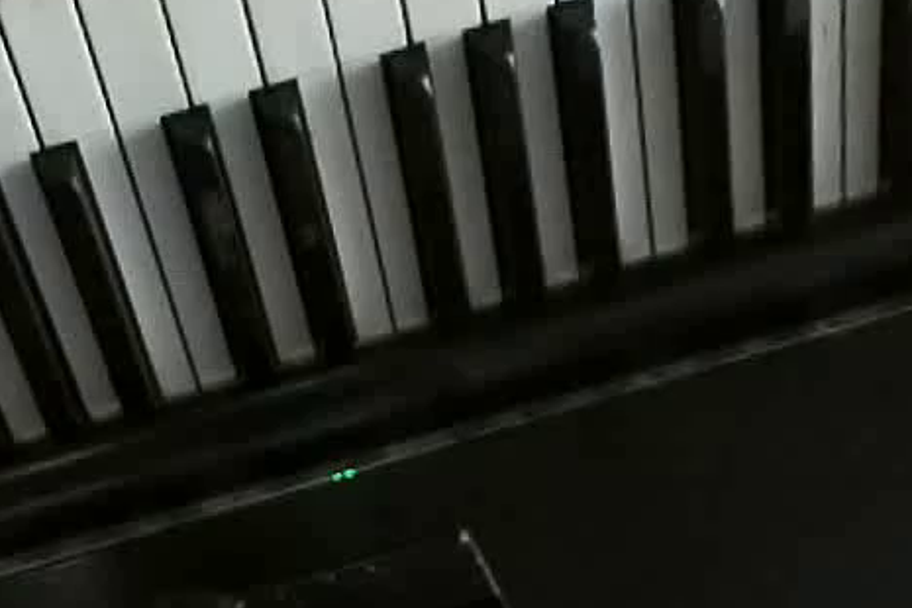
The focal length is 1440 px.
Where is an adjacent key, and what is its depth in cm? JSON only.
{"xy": [279, 114], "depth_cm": 44.6}
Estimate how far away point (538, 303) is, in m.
0.497
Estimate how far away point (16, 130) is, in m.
0.436
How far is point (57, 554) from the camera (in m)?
0.485
